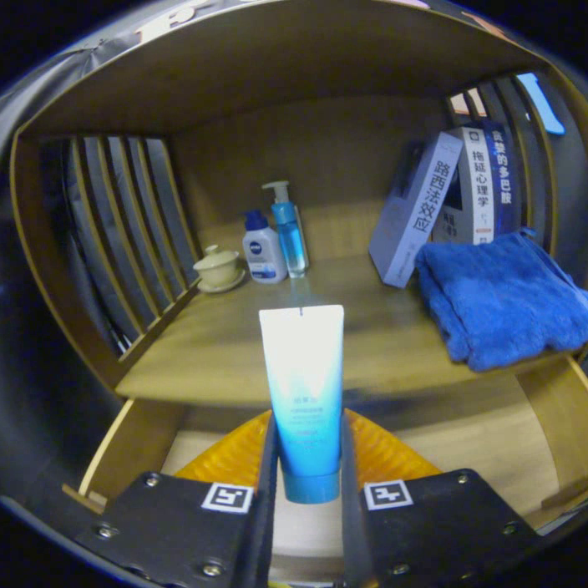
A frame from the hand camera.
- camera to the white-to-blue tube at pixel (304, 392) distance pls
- About 11.9 cm from the camera.
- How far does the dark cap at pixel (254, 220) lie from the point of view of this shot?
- It's about 38.7 cm away.
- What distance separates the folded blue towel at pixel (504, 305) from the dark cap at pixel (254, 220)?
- Just about 35.2 cm.
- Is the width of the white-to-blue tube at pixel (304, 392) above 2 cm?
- yes
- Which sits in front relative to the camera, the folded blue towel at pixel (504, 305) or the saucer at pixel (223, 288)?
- It's the folded blue towel.
